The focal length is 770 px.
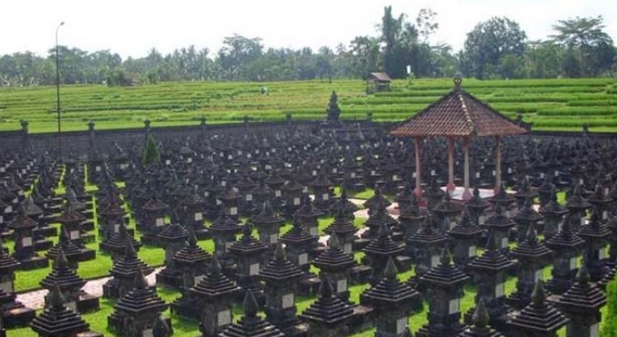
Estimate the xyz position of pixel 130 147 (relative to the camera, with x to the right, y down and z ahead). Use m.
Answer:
(-10.91, -1.29, 46.88)

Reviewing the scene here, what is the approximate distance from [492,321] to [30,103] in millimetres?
71639

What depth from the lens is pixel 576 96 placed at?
6046 centimetres

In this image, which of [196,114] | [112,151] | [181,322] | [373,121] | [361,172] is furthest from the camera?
[196,114]

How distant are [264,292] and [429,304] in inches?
139

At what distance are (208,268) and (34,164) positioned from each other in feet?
95.1

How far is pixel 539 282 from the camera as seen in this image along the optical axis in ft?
35.7

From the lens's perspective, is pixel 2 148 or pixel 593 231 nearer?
pixel 593 231

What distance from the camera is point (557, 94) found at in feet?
207

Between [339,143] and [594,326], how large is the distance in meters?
36.3

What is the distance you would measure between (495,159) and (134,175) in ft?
50.6

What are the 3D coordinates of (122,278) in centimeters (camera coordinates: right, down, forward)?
(-387, 229, 1590)

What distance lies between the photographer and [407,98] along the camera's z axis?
2646 inches

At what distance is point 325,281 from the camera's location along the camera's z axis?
39.9ft

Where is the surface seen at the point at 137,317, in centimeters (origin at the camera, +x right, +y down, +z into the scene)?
(-284, 248, 1266)

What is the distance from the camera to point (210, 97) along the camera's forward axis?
79.4 m

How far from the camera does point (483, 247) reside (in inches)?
840

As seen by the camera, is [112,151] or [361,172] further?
[112,151]

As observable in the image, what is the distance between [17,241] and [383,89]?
188 feet

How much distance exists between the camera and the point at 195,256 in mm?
16207

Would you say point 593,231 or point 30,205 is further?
point 30,205

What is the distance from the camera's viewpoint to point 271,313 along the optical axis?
14.6 m

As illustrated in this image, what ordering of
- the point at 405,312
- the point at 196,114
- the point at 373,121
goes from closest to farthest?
the point at 405,312
the point at 373,121
the point at 196,114
